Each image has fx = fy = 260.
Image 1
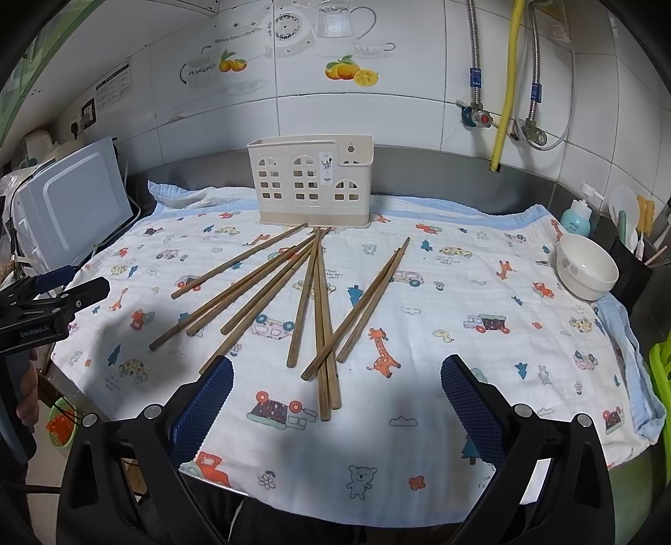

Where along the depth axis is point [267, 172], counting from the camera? 0.370 meters
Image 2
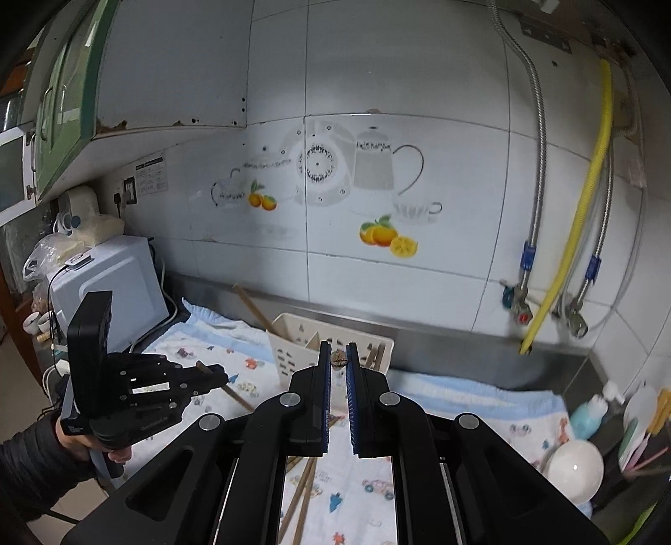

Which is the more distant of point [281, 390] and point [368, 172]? point [281, 390]
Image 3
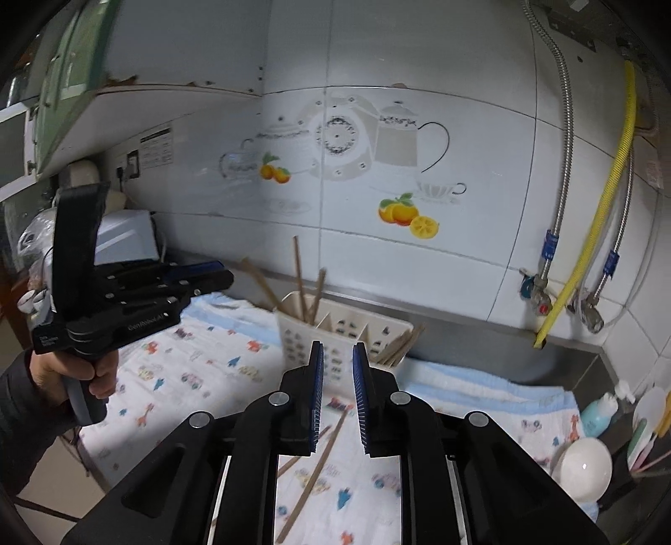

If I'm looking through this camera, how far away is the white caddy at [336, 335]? 0.333 meters
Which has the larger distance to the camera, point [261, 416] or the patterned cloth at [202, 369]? the patterned cloth at [202, 369]
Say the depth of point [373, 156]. 0.359 meters
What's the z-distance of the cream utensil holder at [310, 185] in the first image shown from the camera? 0.370 meters
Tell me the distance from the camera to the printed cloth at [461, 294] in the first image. 0.287 meters
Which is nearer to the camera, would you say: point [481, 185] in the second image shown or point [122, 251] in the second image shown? point [481, 185] in the second image shown
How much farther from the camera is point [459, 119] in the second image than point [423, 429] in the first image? 0.120 meters
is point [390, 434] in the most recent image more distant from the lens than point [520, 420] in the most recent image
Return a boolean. false
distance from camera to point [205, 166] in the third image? 0.469 meters
